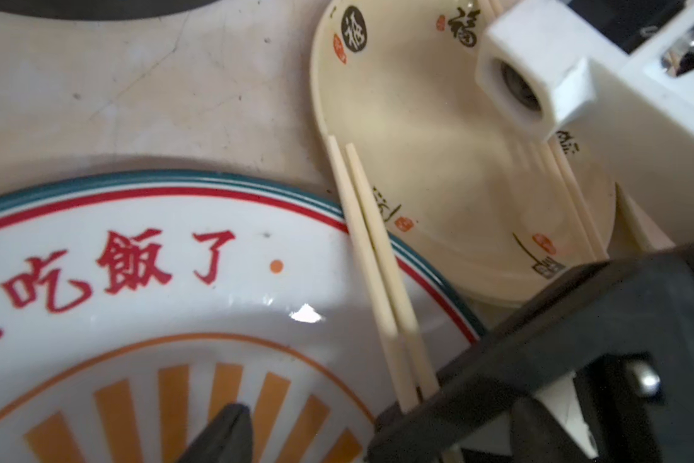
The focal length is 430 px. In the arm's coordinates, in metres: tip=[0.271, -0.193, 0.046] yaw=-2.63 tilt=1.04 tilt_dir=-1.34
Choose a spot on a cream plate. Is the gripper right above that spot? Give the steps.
Cream plate: pixel (1, 364)
Where the gripper would land: (334, 425)
Offset right in the image ≈ -0.078 m
Offset up in the image ≈ 0.010 m
Image right, in the arm's axes = (cos(yaw), sin(yaw)) = (cos(-2.63), sin(-2.63)) = (-0.872, -0.490)
Image up, in the arm's axes = (-sin(yaw), cos(yaw)) = (0.490, -0.872)
Move = offset right × image right + offset up × image up = -0.078 × (-0.872, -0.490) + 0.010 × (0.490, -0.872) = (0.073, 0.029) m
Target = tip + move = (0.271, -0.193) + (0.073, 0.029) = (0.344, -0.164) m
Length of the move = √(0.073² + 0.029²) = 0.079 m
Lined up (within 0.02 m)? 0.079 ≥ 0.02, so no
